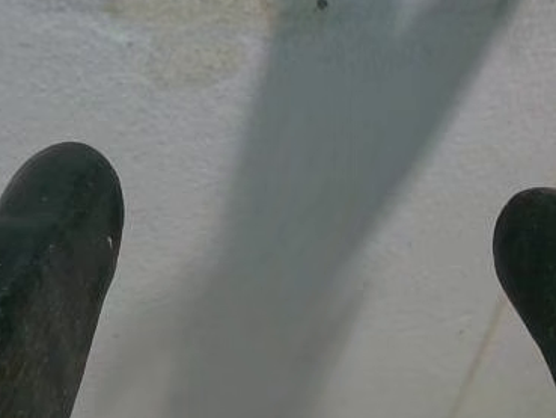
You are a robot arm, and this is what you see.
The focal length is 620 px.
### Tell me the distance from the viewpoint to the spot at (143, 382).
341 millimeters from the camera.

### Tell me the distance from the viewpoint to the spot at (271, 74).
248 millimeters from the camera.

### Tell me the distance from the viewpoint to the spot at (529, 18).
270 millimeters from the camera.

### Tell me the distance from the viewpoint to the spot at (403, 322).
385 millimeters from the camera.

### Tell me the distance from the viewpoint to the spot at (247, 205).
287 millimeters from the camera.

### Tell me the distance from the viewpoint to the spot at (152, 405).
356 millimeters from the camera.

